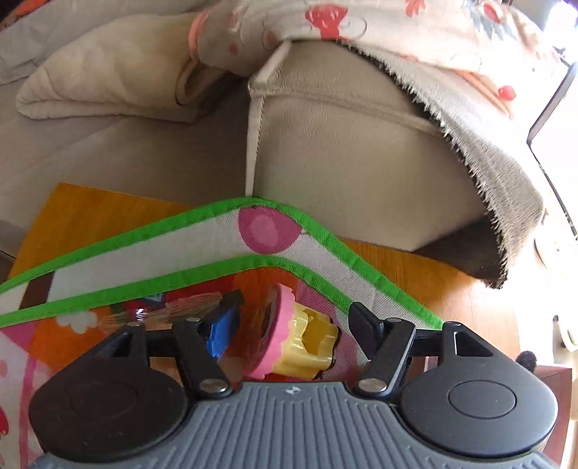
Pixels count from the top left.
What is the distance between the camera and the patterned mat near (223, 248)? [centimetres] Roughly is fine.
19 centimetres or so.

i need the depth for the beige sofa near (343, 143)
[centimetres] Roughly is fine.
Close to 15 centimetres.

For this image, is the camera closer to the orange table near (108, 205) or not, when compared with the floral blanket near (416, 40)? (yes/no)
no

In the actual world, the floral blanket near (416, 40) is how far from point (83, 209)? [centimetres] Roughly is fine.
They're about 31 centimetres apart.

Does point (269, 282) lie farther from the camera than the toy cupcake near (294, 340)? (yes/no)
yes

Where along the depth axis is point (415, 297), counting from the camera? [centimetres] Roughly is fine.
The camera is 21 centimetres from point (415, 297).

